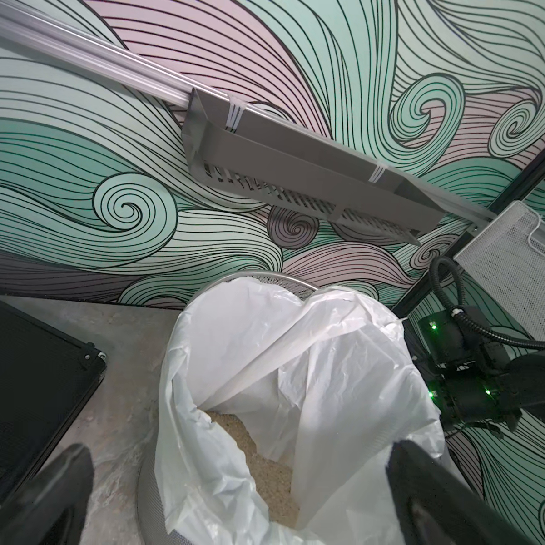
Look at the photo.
> I need the distance from the fingertips to the moldy rice. Answer in a sentence.
The moldy rice is 41.4 cm away.
